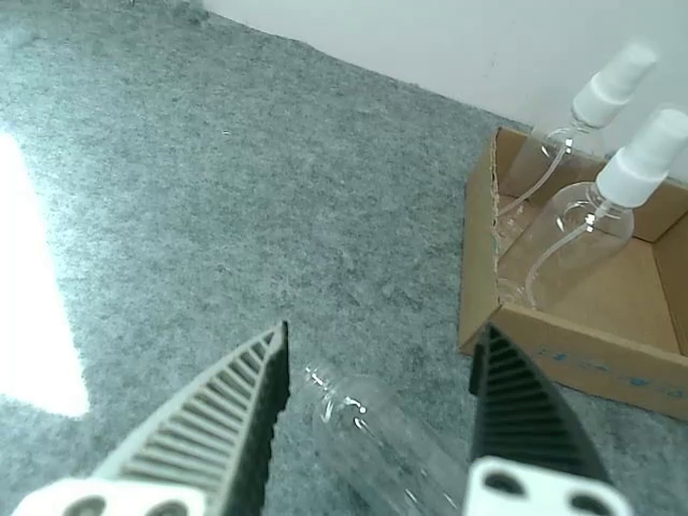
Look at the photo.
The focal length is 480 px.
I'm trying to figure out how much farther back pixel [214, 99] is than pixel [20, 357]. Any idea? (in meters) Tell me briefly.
Compared with pixel [20, 357], pixel [214, 99] is farther from the lens by 0.155 m.
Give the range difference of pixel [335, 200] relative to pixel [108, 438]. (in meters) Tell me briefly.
The depth gap between pixel [108, 438] and the farther pixel [335, 200] is 0.128 m.
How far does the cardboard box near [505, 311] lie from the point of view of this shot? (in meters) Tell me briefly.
Relative to the camera, the cardboard box near [505, 311] sits at a depth of 0.282 m.
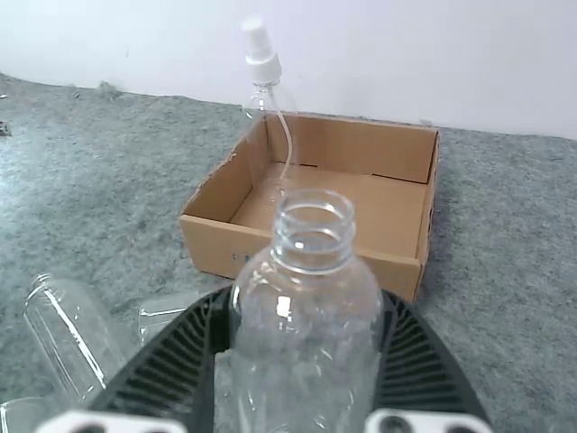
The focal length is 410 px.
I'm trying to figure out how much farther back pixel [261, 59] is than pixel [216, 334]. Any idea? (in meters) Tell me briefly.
Compared with pixel [216, 334], pixel [261, 59] is farther from the lens by 0.171 m.
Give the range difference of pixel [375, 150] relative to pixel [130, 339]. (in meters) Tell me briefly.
The depth gap between pixel [130, 339] and the farther pixel [375, 150] is 0.095 m.
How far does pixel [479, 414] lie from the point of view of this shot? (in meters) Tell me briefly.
Relative to the camera, pixel [479, 414] sits at a depth of 0.077 m.
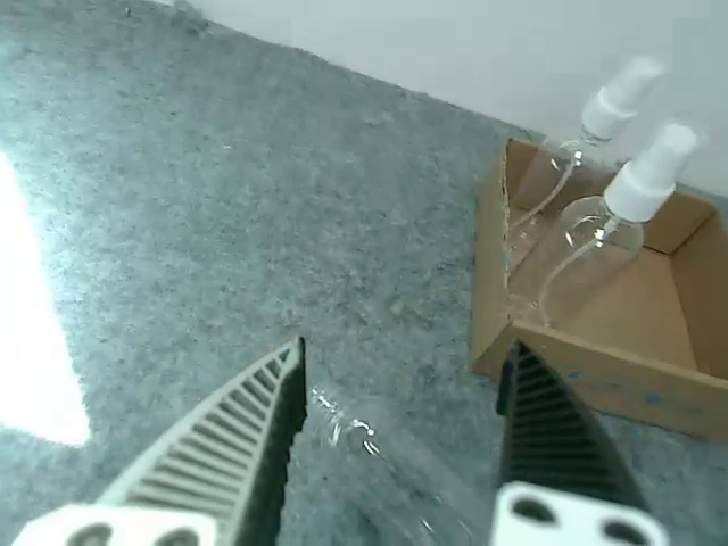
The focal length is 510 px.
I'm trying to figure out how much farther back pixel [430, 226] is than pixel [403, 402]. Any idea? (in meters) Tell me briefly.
Compared with pixel [403, 402], pixel [430, 226] is farther from the lens by 0.095 m.
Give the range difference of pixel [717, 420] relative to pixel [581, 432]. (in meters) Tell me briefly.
The depth gap between pixel [581, 432] and the farther pixel [717, 420] is 0.225 m.
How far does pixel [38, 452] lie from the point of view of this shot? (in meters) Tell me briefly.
Relative to the camera, pixel [38, 452] sits at a depth of 0.248 m.
